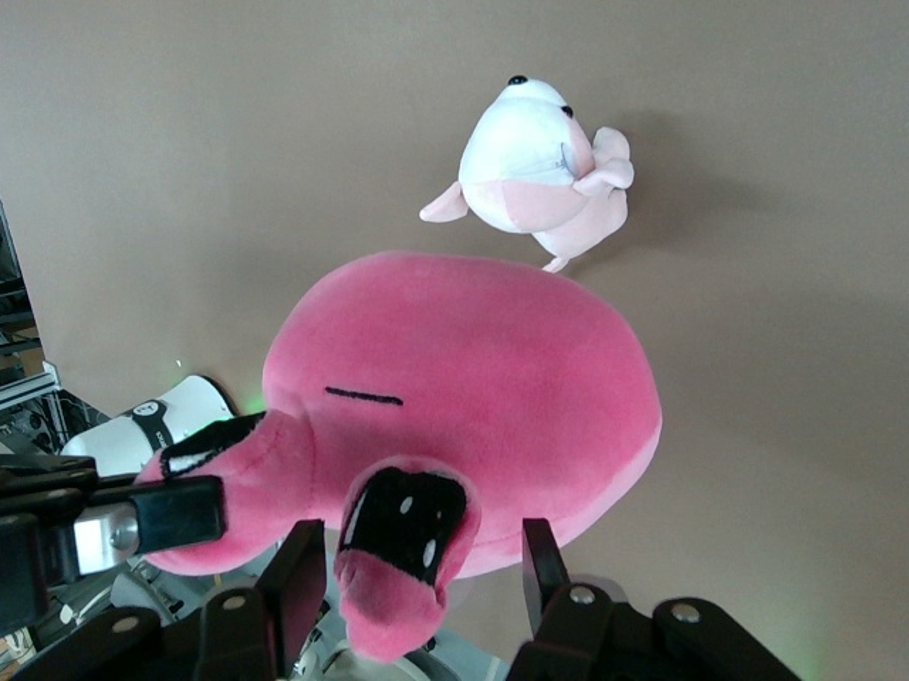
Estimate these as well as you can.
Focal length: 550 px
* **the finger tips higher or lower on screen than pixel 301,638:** Higher
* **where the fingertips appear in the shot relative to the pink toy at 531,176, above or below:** Below
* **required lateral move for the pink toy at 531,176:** Right
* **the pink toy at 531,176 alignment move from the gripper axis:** Right: 0.066 m, then up: 0.151 m
